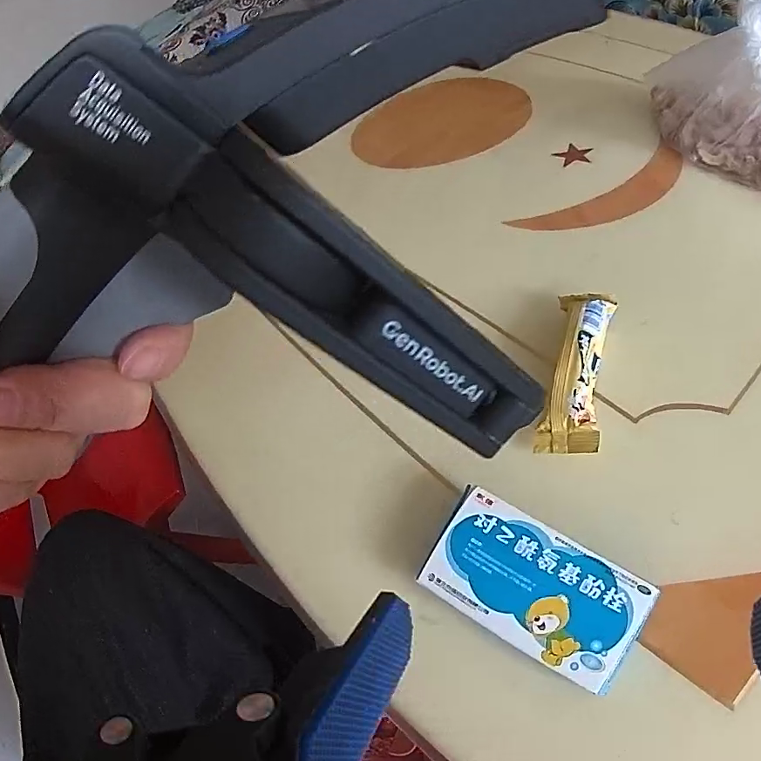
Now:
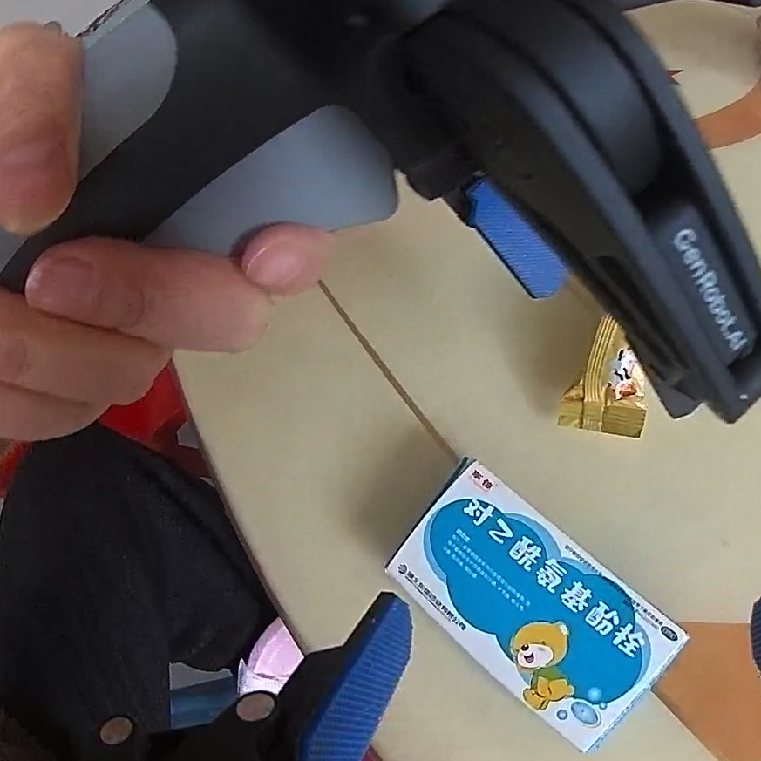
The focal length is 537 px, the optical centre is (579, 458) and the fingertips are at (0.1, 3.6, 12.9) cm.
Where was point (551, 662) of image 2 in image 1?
[558, 627]
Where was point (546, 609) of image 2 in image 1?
[548, 587]
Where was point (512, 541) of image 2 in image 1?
[515, 541]
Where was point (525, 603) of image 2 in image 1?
[532, 585]
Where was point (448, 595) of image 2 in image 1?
[471, 590]
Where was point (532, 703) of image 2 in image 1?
[548, 662]
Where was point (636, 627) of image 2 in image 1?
[618, 589]
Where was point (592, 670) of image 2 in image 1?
[591, 627]
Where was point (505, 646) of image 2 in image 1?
[521, 620]
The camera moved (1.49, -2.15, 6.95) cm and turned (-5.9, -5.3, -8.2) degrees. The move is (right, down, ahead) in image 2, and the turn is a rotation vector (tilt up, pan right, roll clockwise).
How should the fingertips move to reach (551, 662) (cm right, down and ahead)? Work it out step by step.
Match in image 1: (558, 627)
Lens distortion: small
Corrected for the turn = (558, 627) rotated by (5.9, 5.3, 8.2) degrees = (588, 567)
Shift in y = 567 - 662 = -95 px
Pixels from centre = 567 - 458 = 109 px
Depth = (focal length * move down - pixels from centre * move ahead) / shift = (537 * (-2.15) - 109 * 6.95) / (-95) = (-1154.55 - 757.55) / (-95) = -1912.1 / (-95) = 20.1 cm
Right of the camera ≈ -1.1 cm
Down from the camera ≈ 8.1 cm
Offset = (right, down, depth) - fingertips = (-1.1, 8.1, 20.1) - (0.1, 3.6, 12.9) = (-1.2, 4.5, 7.2) cm
Between the fingers? no
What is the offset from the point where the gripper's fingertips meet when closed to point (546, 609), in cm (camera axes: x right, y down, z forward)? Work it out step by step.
Match in image 1: (548, 587)
Lens distortion: small
Corrected for the turn = (548, 587) rotated by (5.9, 5.3, 8.2) degrees = (584, 528)
Shift in y = 528 - 609 = -81 px
Pixels from centre = 528 - 458 = 70 px
Depth = (focal length * move down - pixels from centre * move ahead) / shift = (537 * (-2.15) - 70 * 6.95) / (-81) = (-1154.55 - 486.5) / (-81) = -1641.05 / (-81) = 20.3 cm
Right of the camera ≈ -1.3 cm
Down from the camera ≈ 5.9 cm
Offset = (right, down, depth) - fingertips = (-1.3, 5.9, 20.3) - (0.1, 3.6, 12.9) = (-1.4, 2.3, 7.4) cm
Between the fingers? no
